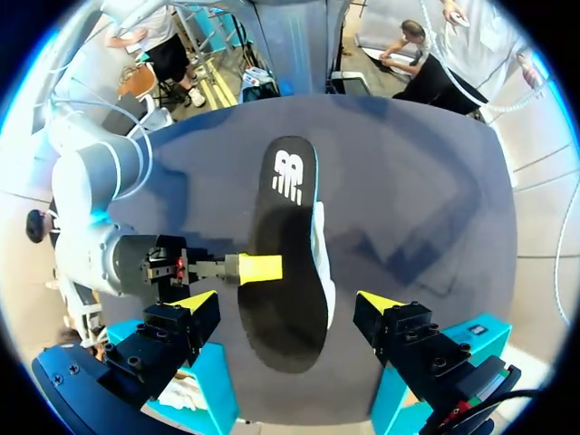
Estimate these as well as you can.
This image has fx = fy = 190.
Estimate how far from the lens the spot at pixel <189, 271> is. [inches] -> 5.8 in
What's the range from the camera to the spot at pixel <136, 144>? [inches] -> 19.8 in
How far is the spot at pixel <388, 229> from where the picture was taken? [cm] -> 37.3 cm
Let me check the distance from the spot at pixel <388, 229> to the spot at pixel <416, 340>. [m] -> 0.368 m
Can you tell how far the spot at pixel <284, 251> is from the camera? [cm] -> 16.1 cm
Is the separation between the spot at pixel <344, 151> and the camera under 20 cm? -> No
